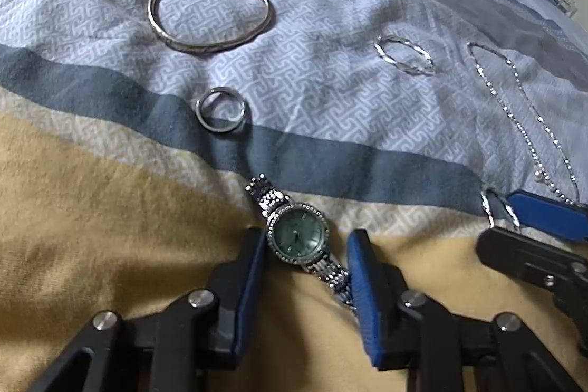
> Find the true width of the green round dial at pixel (298, 240). I need it in inches.
0.7 in.
> I'd like the distance from the camera to the striped yellow-and-grey bed quilt at pixel (49, 168).
a) 6.5 in
b) 3.0 in
b
